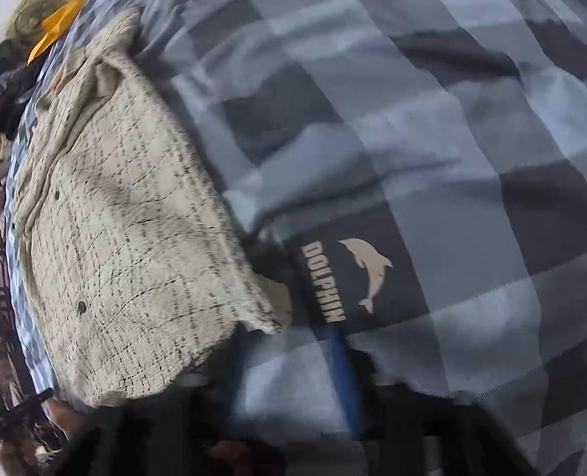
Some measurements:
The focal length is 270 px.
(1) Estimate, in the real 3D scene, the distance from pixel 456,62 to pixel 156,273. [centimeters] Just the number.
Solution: 21.7
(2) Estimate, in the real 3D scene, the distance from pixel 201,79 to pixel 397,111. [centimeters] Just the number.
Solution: 14.1
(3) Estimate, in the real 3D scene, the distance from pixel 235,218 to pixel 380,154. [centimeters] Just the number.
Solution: 8.5
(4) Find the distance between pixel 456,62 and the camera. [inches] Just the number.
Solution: 4.4
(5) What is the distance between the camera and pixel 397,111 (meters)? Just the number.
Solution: 0.123
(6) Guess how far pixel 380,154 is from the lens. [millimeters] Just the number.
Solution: 126
